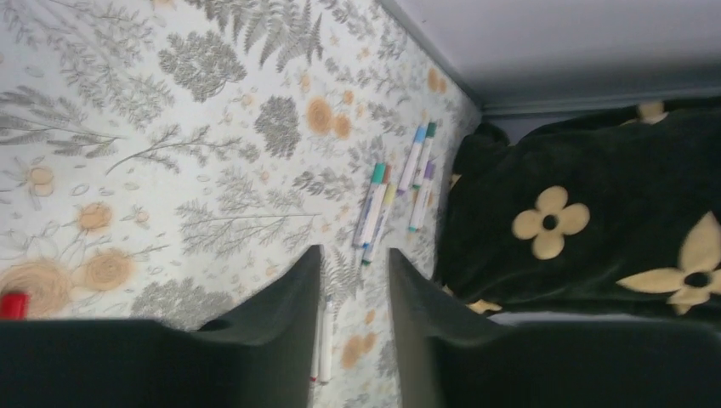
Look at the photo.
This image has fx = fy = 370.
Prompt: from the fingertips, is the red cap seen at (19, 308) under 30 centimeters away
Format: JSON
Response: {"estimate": true}

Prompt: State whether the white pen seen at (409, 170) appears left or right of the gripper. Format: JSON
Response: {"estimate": "right"}

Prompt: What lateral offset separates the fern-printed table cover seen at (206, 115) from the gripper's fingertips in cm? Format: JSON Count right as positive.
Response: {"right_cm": -12.7}

